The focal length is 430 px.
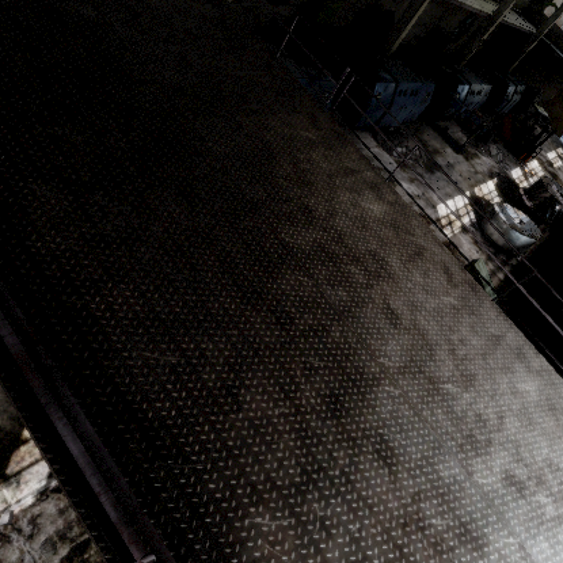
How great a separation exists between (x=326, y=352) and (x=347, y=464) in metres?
0.90

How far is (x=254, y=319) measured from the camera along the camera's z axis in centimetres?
348

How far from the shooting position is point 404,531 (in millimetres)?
3038

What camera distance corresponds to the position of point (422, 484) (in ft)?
10.9

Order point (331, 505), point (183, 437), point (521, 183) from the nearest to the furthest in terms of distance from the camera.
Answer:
point (183, 437), point (331, 505), point (521, 183)

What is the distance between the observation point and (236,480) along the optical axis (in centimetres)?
270

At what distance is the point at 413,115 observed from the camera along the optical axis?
18.9 m

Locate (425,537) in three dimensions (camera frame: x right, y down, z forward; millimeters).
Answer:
(1041, 1848, 3083)

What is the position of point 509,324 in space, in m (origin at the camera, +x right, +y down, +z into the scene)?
(2.88, 0.55, 5.35)

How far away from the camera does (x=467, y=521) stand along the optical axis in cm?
334

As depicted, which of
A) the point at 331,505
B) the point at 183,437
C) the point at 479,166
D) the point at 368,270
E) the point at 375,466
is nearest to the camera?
the point at 183,437

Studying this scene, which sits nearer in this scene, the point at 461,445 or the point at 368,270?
the point at 461,445

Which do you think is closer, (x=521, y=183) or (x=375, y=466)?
(x=375, y=466)

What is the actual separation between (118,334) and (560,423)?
4.70m

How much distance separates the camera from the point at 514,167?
23.4 metres

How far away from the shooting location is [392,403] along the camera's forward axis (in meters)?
3.67

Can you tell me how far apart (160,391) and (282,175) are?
2.86 meters

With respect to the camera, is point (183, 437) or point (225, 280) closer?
point (183, 437)

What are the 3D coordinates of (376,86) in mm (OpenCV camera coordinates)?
(3336, -6825, 15025)

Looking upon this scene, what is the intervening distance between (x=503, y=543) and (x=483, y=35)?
2725 cm

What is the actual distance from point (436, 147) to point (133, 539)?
20.2 m

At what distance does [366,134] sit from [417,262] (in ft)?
41.0

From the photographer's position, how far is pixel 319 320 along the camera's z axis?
3812 mm
